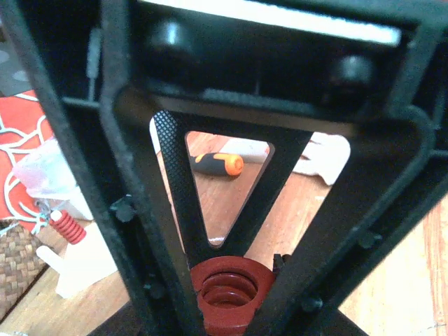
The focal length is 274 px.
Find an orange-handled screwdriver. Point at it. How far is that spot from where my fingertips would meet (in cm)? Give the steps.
Where the fingertips would meet: at (231, 267), depth ≈ 9.5 cm
Orange-handled screwdriver: at (218, 163), depth ≈ 43.7 cm
Forward = object depth - fingertip depth = 43.7 - 9.5 = 34.2 cm
Right of the fingertips ≈ -1.7 cm
Down from the fingertips ≈ -4.6 cm
Total distance = sqrt(forward^2 + right^2 + down^2) = sqrt(34.2^2 + (-1.7)^2 + (-4.6)^2) = 34.5 cm
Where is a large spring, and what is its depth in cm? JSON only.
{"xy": [227, 293], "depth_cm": 8.6}
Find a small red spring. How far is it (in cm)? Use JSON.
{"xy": [67, 226], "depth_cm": 41.9}
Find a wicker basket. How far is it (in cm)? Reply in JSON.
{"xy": [14, 269], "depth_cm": 38.4}
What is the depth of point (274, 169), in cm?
10.6
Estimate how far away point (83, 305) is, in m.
0.346
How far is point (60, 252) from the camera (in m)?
0.458
